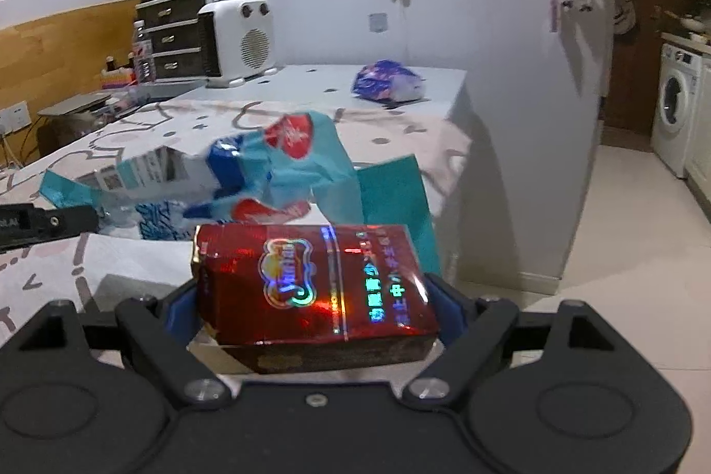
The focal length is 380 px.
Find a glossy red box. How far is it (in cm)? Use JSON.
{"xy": [312, 291], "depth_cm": 11.2}
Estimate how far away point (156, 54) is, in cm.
116.5
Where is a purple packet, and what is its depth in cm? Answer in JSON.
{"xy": [386, 81], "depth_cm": 68.6}
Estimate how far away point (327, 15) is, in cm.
111.1
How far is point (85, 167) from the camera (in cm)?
55.0
